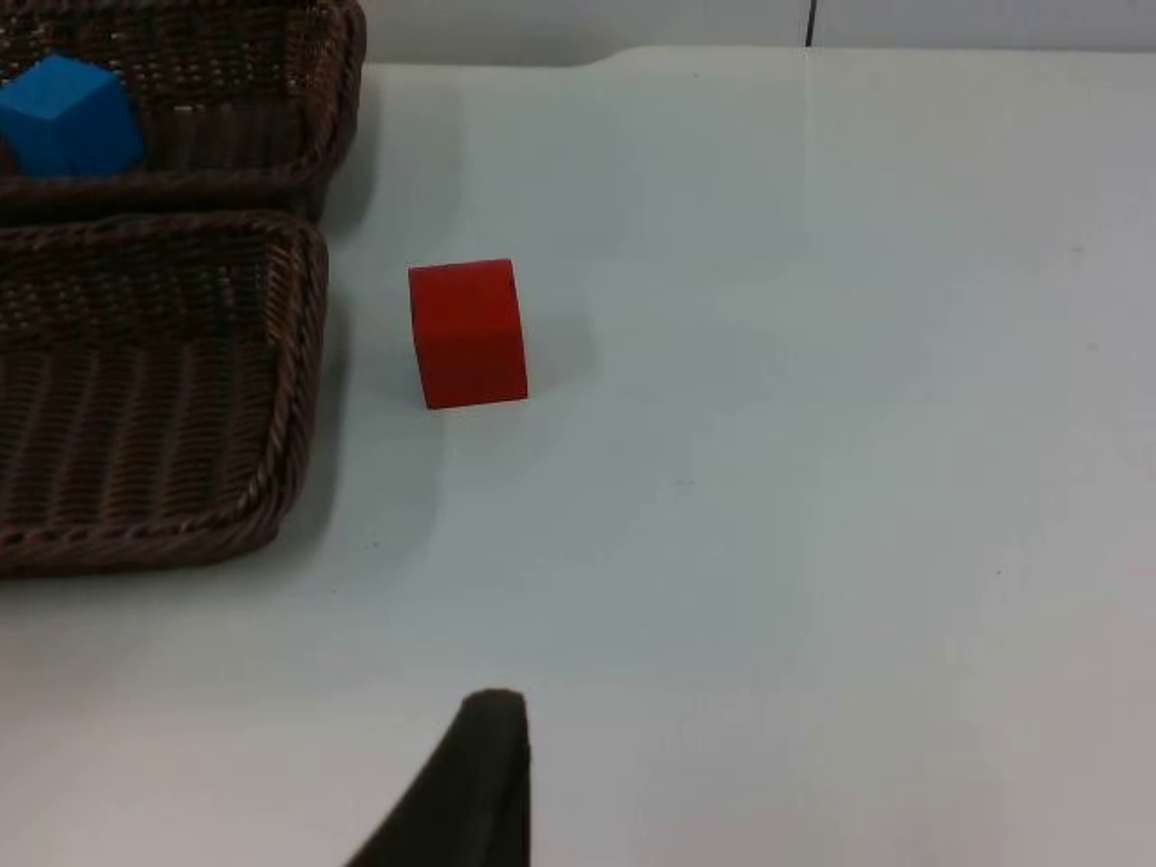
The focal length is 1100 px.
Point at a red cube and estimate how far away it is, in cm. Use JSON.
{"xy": [468, 333], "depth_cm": 49.2}
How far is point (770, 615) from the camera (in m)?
0.448
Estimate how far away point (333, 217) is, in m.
0.627
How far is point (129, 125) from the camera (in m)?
0.614
